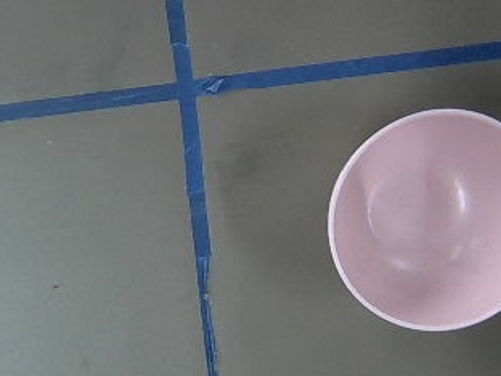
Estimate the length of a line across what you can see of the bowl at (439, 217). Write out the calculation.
Real size ~ 11.9 cm
Opposite edges: (440, 110), (440, 330)
Size in pixels = 330 - 110 = 220 px
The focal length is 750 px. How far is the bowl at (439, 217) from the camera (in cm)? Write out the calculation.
Distance from the camera = focal length * real size / size in pixels = 750 * 11.9 / 220 = 40.6 cm
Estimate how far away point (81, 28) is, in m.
0.430
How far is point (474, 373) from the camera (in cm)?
46.8
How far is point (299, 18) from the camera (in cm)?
42.9
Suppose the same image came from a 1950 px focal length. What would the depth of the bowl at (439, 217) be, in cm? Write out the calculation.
Distance from the camera = focal length * real size / size in pixels = 1950 * 11.9 / 220 = 105.5 cm
